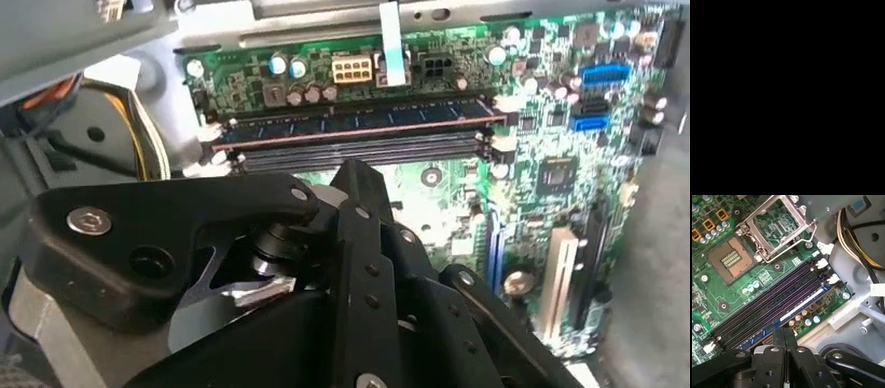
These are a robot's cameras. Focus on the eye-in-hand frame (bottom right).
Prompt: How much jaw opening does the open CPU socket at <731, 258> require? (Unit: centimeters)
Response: approximately 4.1 cm

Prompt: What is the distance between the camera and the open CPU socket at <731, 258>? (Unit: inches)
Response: approximately 9.4 in

